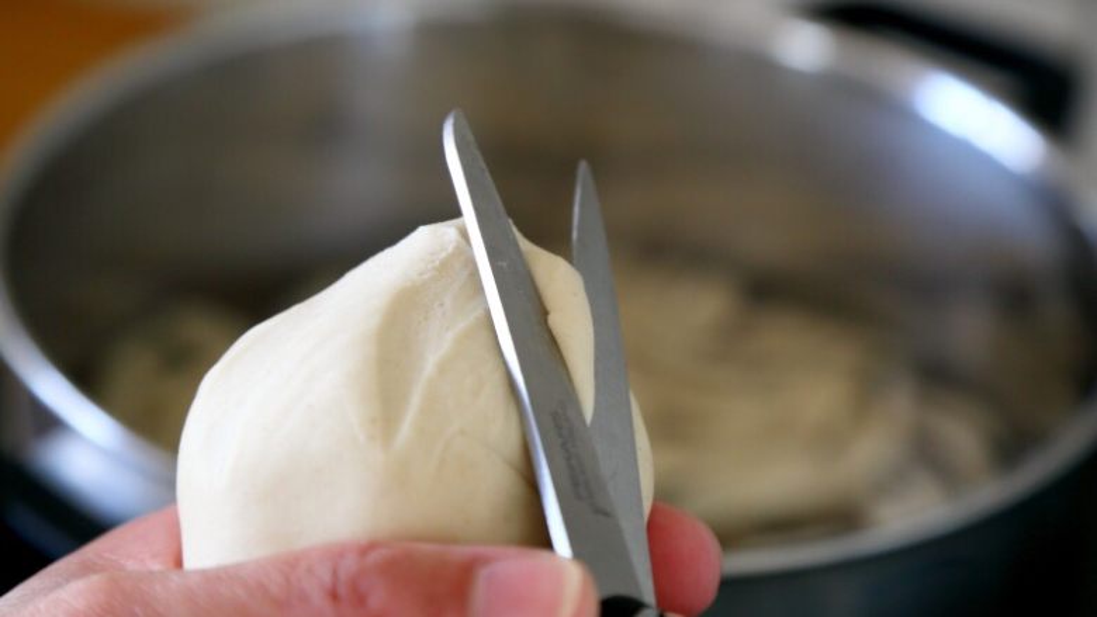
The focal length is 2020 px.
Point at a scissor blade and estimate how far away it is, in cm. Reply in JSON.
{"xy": [540, 381], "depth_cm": 35.4}
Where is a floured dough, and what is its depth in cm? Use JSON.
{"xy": [376, 415], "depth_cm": 35.3}
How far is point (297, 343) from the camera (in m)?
0.368
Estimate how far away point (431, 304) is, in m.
0.369
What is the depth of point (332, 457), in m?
0.353
